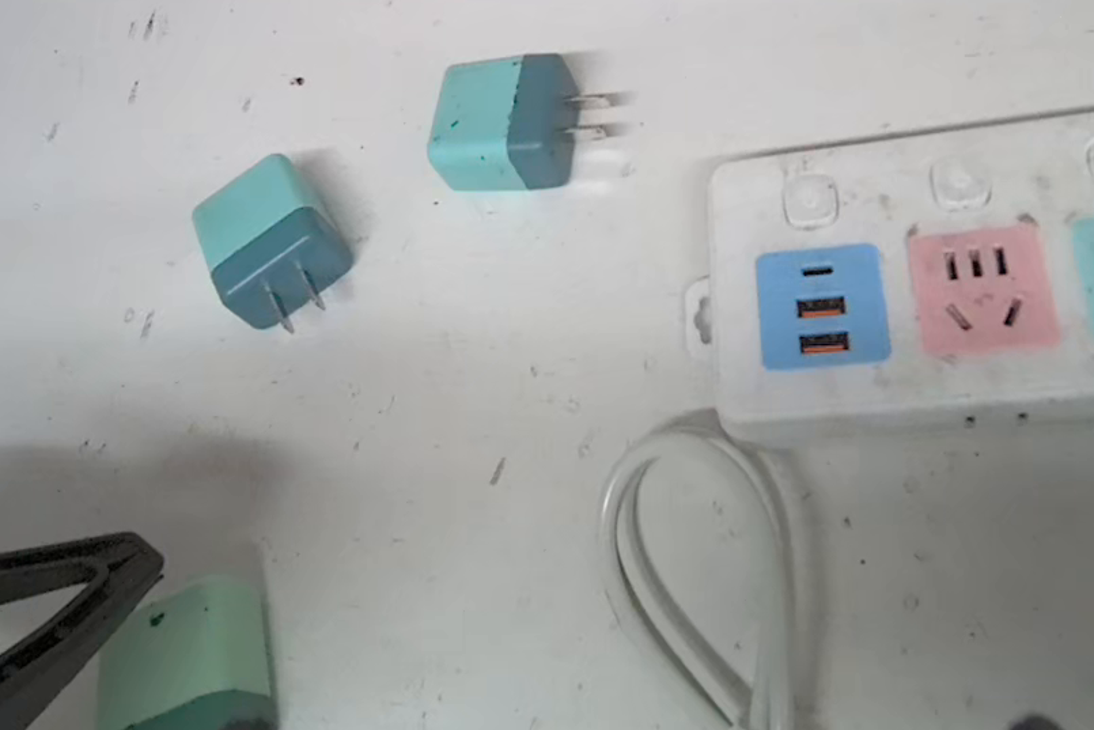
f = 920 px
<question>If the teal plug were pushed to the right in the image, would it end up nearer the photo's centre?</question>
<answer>Yes</answer>
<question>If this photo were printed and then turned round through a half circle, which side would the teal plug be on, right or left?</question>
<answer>Right</answer>
